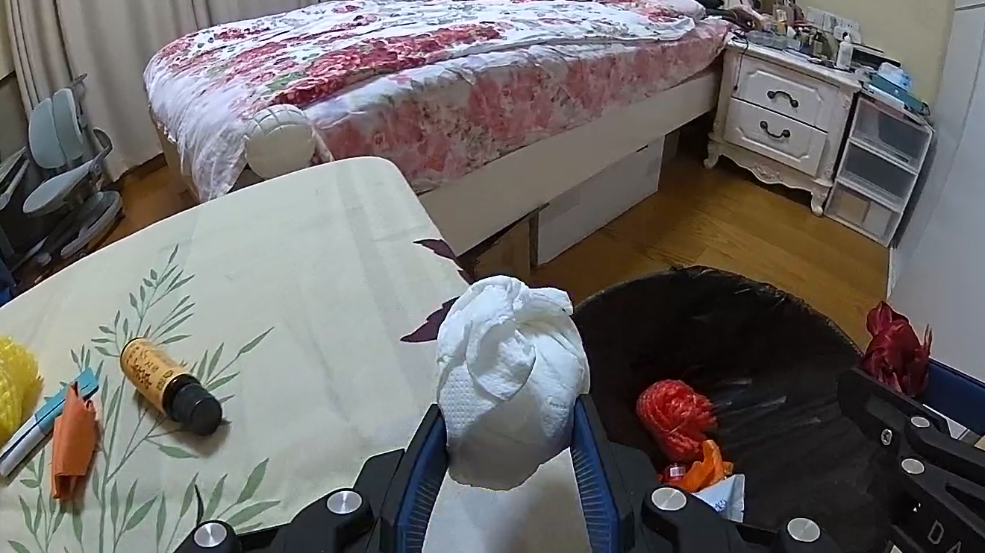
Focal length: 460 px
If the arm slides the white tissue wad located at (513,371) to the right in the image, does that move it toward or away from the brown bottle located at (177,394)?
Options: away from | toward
away from
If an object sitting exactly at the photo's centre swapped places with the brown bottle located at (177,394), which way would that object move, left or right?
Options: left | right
left
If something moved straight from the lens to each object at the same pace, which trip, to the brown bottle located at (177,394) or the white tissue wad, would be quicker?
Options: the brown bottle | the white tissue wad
the white tissue wad
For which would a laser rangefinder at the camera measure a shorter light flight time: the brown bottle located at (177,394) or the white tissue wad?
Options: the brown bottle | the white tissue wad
the white tissue wad
